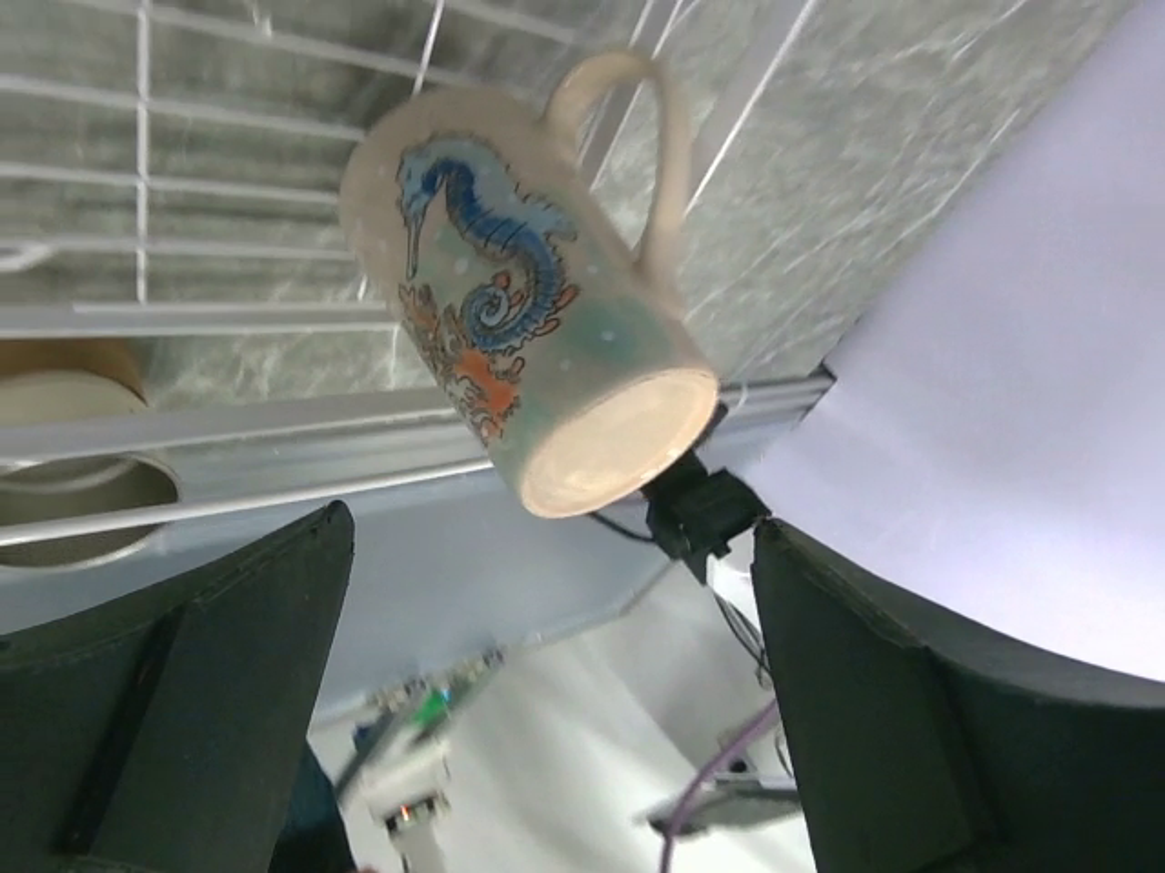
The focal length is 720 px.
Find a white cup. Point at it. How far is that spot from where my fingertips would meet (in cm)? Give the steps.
Where the fingertips would meet: pixel (551, 525), depth ≈ 14.9 cm
White cup: pixel (528, 346), depth ≈ 20.9 cm
Forward = object depth − fingertip depth = 20.9 − 14.9 = 6.0 cm
Right of the fingertips ≈ -0.9 cm
Down from the fingertips ≈ -4.5 cm
Straight-line distance = √(forward² + right² + down²) = √(6.0² + (-0.9)² + (-4.5)²) = 7.6 cm
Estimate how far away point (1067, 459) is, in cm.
66.2
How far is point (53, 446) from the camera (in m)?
0.212
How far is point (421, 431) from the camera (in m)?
0.496
